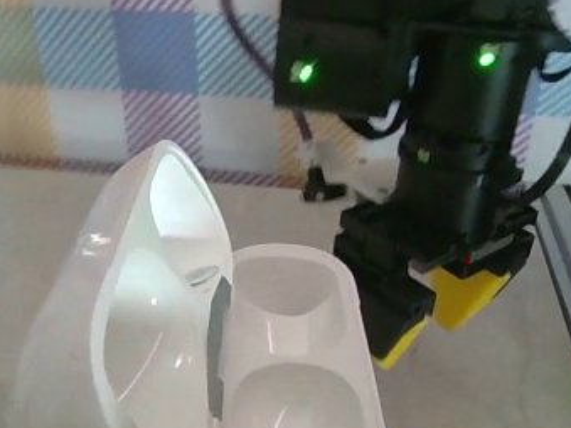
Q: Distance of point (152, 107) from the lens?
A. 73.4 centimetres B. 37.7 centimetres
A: A. 73.4 centimetres
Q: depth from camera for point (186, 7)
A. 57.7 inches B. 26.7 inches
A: B. 26.7 inches
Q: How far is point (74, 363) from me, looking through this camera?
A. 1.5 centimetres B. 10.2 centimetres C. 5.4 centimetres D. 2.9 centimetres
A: C. 5.4 centimetres
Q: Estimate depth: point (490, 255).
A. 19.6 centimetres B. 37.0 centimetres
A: B. 37.0 centimetres
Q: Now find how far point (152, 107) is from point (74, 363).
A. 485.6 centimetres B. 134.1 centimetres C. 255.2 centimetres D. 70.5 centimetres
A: D. 70.5 centimetres
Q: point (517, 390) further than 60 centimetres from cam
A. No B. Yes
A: A. No
